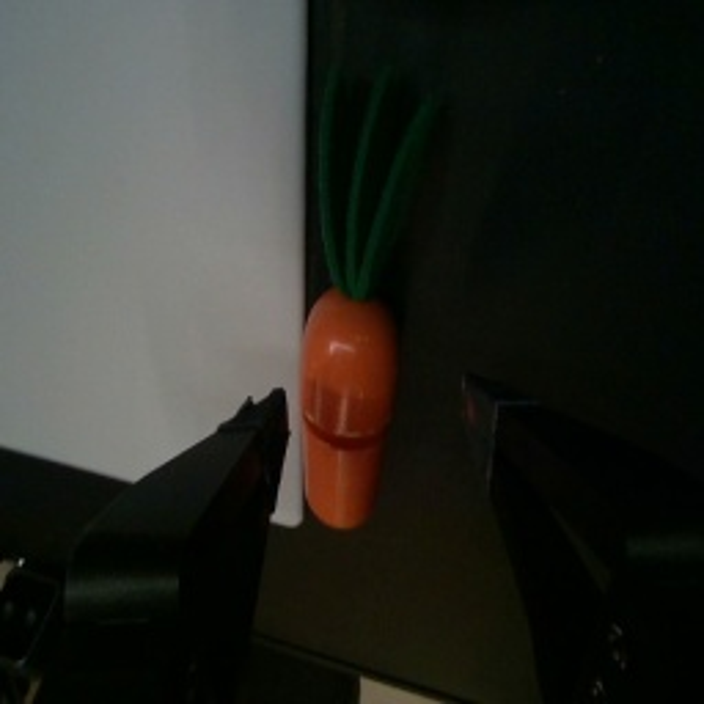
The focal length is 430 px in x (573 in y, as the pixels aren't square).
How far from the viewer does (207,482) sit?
8.9 centimetres

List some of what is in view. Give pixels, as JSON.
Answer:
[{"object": "carrot", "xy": [350, 413]}, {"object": "white cutting board", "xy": [138, 221]}]

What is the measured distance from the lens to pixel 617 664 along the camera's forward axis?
75mm

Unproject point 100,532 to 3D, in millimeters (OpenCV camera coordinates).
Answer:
(-44, 23, 74)

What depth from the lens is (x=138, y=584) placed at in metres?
0.070

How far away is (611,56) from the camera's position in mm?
123

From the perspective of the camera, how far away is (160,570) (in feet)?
0.231

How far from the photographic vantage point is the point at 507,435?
0.368 feet

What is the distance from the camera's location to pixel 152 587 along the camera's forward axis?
7.0 centimetres

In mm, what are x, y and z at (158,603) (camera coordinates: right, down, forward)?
(-32, 31, 70)

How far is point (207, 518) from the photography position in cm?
8.0
